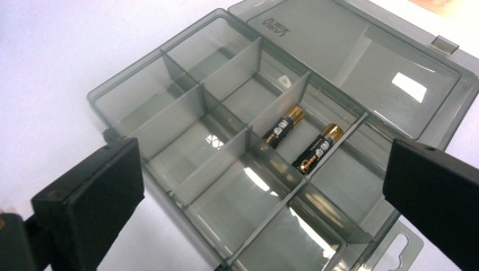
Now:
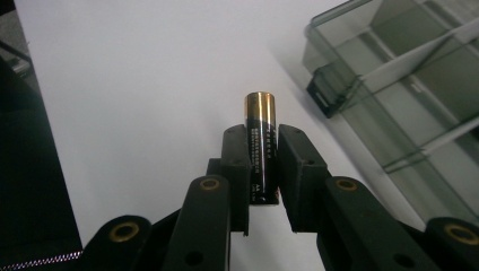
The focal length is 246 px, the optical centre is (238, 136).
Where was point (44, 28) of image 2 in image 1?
out of view
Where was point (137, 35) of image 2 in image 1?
out of view
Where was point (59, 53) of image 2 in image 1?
out of view
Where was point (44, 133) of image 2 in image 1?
out of view
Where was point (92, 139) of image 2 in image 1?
out of view
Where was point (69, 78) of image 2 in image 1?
out of view
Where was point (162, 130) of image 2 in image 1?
out of view
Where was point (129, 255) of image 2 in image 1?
on the gripper
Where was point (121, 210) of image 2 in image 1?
out of view
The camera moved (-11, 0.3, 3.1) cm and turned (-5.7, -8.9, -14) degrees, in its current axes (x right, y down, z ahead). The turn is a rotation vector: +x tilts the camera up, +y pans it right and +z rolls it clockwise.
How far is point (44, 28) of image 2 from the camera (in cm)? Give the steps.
In image 1: out of view, so can't triangulate
Depth by eye: about 21.6 cm
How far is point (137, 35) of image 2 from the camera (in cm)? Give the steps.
In image 1: out of view, so can't triangulate
Depth by eye: about 20.6 cm
